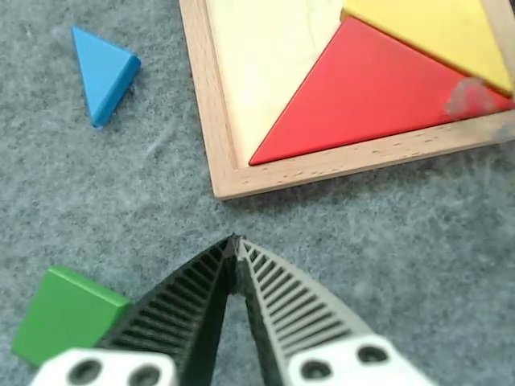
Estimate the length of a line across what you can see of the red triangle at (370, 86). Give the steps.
Physical span ≈ 4.5 cm
Opposite edges: (356, 19), (381, 136)
Span in the image = √((381 - 356)² + (136 - 19)²) = 120 px
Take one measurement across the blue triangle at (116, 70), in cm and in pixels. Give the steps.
Physical span ≈ 2.3 cm
Opposite edges: (82, 78), (139, 66)
Span in the image = √((139 - 82)² + (78 - 66)²) = 58 px
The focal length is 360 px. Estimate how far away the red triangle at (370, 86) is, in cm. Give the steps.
Distance from the camera = focal length × physical span / span in the image = 360 × 4.5 / 120 = 13.5 cm
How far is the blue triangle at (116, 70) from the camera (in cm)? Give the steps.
Distance from the camera = focal length × physical span / span in the image = 360 × 2.3 / 58 = 14.3 cm
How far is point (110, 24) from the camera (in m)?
0.163
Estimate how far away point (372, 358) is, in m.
0.074
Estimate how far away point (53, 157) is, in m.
0.157
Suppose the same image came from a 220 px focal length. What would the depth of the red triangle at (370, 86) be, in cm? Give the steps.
Distance from the camera = focal length × physical span / span in the image = 220 × 4.5 / 120 = 8.2 cm
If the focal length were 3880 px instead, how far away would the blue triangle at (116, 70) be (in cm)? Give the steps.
Distance from the camera = focal length × physical span / span in the image = 3880 × 2.3 / 58 = 153.9 cm
